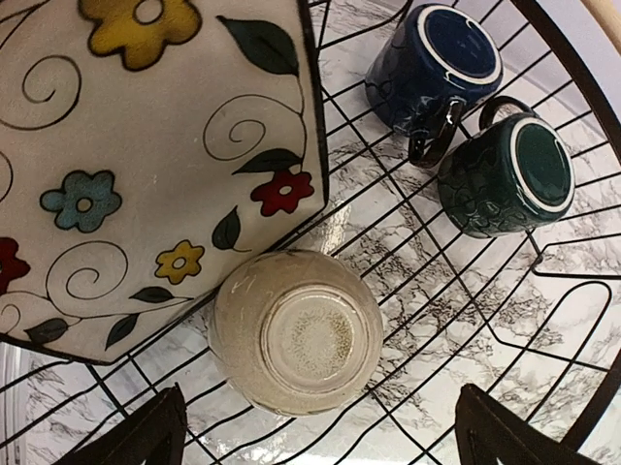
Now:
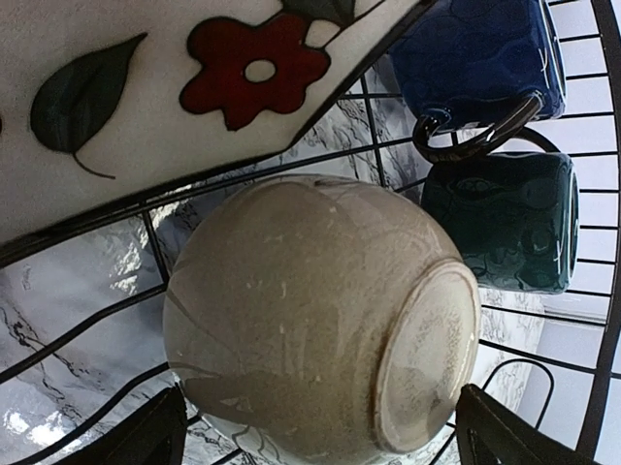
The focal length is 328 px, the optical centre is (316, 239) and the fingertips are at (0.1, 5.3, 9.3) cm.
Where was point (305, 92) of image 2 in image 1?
[310, 185]
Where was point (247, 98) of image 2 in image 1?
[289, 200]
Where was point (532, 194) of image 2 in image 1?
[484, 163]
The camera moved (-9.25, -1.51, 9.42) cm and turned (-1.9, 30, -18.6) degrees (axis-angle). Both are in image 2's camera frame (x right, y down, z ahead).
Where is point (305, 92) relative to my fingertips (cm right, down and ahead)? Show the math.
Same point in image 1: (310, 185)
Lens distortion: small
With the camera's turn undone = (310, 185) rotated by (1.9, -30, 18.6) degrees = (146, 135)
Shift in x = 146 - 305 = -159 px
Pixels from centre = 146 - 316 = -170 px
Depth = (focal length * move right - pixels from centre * move ahead) / shift = (328 * (-9.25) - (-170) * 9.42) / (-159) = (-3034 - (-1601.4)) / (-159) = -1432.6 / (-159) = 9.0 cm
Right of the camera ≈ -0.3 cm
Down from the camera ≈ -4.3 cm
Offset = (right, down, depth) - fingertips = (-0.3, -4.3, 9.0) - (0.1, 5.3, 9.3) = (-0.4, -9.6, -0.3) cm
Between the fingers? no
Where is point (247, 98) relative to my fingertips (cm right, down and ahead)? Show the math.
Same point in image 1: (289, 200)
Lens distortion: significant, but it mostly cancels in the depth
With the camera's turn undone = (289, 200) rotated by (1.9, -30, 18.6) degrees = (113, 140)
Shift in x = 113 - 247 = -134 px
Pixels from centre = 113 - 316 = -203 px
Depth = (focal length * move right - pixels from centre * move ahead) / shift = (328 * (-9.25) - (-203) * 9.42) / (-134) = (-3034 - (-1912.26)) / (-134) = -1121.74 / (-134) = 8.4 cm
Right of the camera ≈ -1.9 cm
Down from the camera ≈ -3.9 cm
Offset = (right, down, depth) - fingertips = (-1.9, -3.9, 8.4) - (0.1, 5.3, 9.3) = (-2.0, -9.2, -0.9) cm
Between the fingers? no
